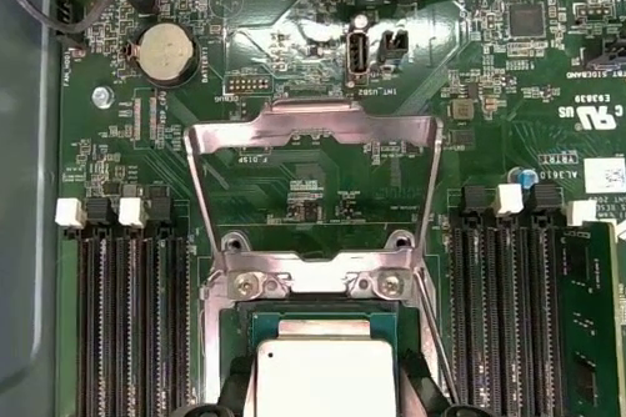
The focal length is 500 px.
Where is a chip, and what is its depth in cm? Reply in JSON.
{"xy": [527, 16], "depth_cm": 16.5}
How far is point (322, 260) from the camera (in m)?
0.16
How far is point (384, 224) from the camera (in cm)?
16.4
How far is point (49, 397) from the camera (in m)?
0.17
